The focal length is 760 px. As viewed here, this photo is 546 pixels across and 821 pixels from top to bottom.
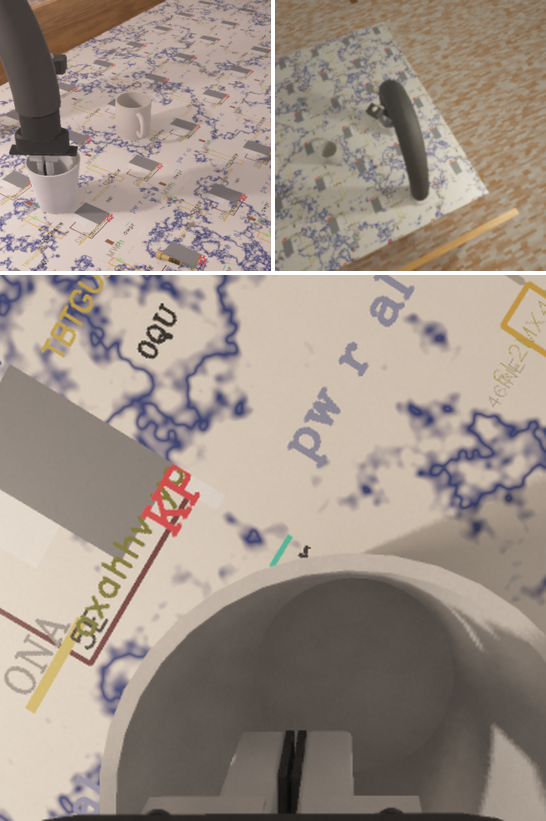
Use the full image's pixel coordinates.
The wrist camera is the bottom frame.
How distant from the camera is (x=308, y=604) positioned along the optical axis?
220 mm

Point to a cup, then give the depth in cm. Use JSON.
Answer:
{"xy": [371, 680], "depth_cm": 22.1}

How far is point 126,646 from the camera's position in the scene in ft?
0.76

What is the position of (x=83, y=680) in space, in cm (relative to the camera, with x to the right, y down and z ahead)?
(-5.6, 4.0, 23.4)

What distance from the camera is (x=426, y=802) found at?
0.20m

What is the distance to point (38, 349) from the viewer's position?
0.23 meters

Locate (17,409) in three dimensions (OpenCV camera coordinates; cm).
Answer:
(-7.2, -3.9, 22.7)

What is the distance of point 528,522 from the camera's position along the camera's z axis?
0.21 meters

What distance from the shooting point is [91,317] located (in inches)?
8.76

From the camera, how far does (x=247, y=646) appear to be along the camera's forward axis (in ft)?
0.68

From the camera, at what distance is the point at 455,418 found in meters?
0.21
